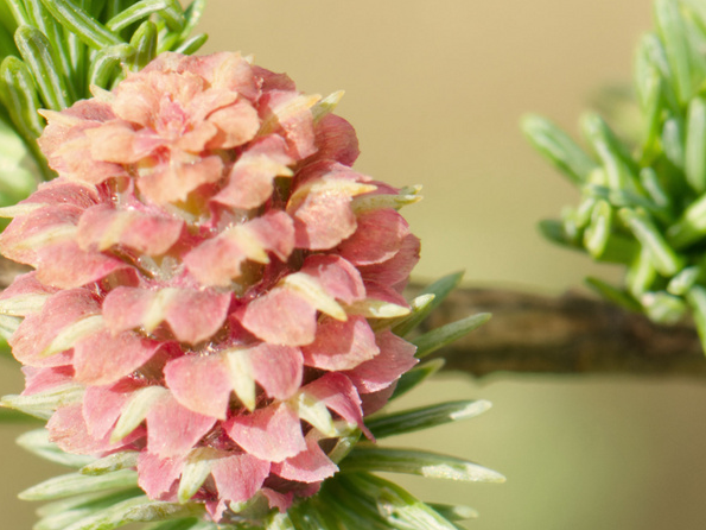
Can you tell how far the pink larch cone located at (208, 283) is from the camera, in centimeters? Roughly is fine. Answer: 6cm
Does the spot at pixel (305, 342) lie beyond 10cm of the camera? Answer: No
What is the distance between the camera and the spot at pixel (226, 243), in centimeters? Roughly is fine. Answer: 6cm
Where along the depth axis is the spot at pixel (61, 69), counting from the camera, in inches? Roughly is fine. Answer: 3in
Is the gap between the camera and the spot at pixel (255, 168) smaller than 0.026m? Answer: No
